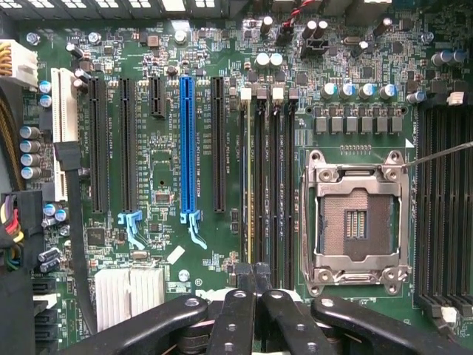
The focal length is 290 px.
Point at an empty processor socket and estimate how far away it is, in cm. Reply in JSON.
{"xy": [356, 222], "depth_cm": 20.3}
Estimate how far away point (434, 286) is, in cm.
20.3
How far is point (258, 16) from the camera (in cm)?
19.8
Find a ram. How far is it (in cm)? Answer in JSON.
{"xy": [250, 192], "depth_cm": 20.0}
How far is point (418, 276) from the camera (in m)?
0.20
